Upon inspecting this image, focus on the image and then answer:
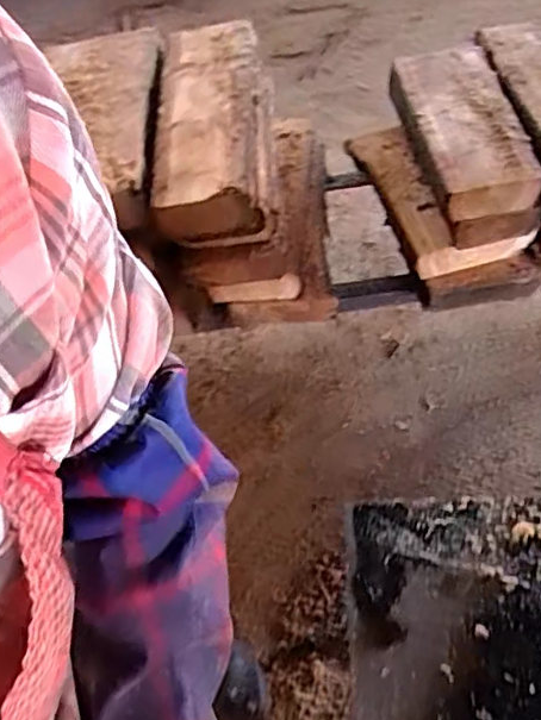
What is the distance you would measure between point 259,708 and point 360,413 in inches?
24.75

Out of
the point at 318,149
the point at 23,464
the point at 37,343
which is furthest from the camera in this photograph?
the point at 318,149

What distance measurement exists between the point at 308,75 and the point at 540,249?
1.480 metres

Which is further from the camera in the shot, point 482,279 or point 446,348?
point 446,348

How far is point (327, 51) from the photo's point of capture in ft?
8.397

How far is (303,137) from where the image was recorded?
1637mm

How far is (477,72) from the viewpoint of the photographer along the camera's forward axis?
4.821ft

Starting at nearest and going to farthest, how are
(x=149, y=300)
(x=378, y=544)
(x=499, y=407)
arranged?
(x=149, y=300) < (x=378, y=544) < (x=499, y=407)

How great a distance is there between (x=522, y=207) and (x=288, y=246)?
0.458 meters

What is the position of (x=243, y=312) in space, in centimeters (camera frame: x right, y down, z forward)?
(-5.7, -10.5, 145.1)

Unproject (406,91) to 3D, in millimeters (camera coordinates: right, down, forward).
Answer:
(311, -613, 1490)

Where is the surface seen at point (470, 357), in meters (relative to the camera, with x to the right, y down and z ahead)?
(0.475, -0.009, 1.612)

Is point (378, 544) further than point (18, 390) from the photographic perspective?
Yes

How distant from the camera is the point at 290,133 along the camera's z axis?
1632mm

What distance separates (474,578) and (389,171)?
1161mm

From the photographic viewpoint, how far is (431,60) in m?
1.457

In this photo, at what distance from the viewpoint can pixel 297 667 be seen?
1.264 metres

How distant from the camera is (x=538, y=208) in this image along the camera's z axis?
1.285 m

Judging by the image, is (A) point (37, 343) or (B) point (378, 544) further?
(B) point (378, 544)

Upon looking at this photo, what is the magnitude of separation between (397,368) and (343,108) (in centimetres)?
119.5

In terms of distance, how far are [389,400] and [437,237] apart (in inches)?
15.44

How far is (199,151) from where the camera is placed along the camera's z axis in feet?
3.861

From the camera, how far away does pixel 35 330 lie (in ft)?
0.773
